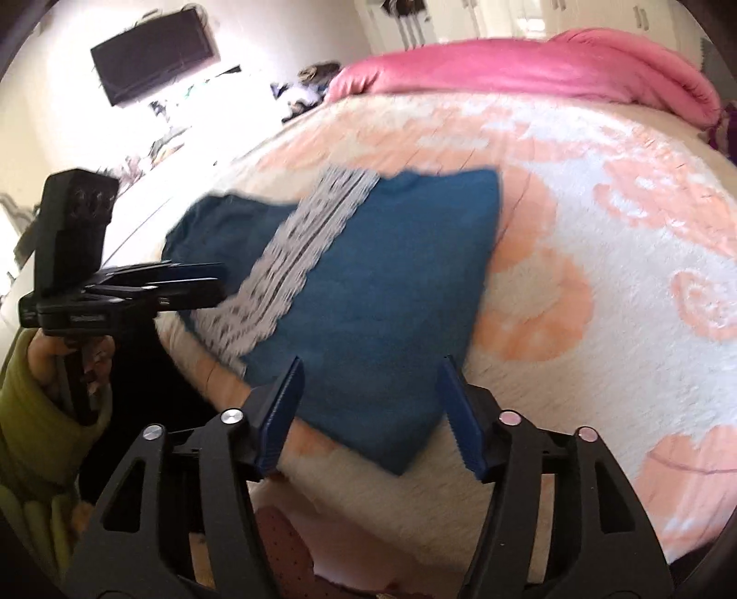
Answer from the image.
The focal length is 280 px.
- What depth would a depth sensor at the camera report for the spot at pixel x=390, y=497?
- 4 inches
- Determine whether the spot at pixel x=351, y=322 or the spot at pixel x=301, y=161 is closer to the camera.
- the spot at pixel x=351, y=322
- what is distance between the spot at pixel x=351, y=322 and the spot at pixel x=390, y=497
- 4 inches
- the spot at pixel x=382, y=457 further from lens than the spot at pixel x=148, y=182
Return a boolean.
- false
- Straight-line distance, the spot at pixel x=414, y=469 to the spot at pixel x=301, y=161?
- 18 inches
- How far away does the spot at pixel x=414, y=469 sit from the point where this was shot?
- 4 inches
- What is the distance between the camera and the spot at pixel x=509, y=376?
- 5 inches
